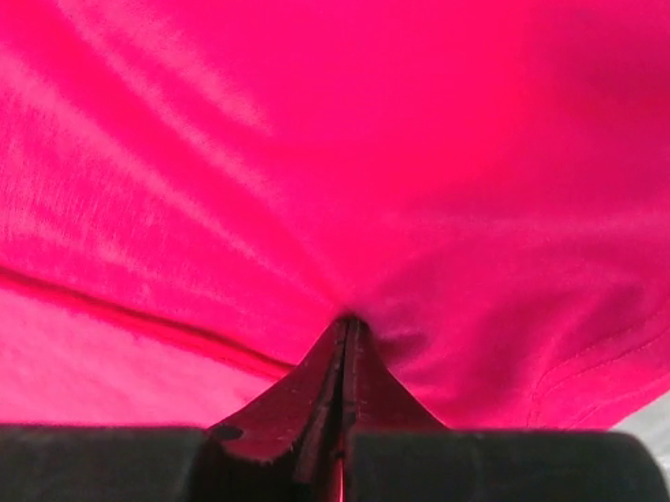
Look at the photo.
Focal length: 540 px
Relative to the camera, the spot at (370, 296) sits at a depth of 5.3 in.
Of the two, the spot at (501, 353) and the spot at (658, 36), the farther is the spot at (501, 353).
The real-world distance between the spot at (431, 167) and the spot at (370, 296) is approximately 1.5 in.
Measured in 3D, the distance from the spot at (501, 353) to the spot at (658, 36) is 3.3 in.
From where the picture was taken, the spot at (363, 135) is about 4.4 in away.
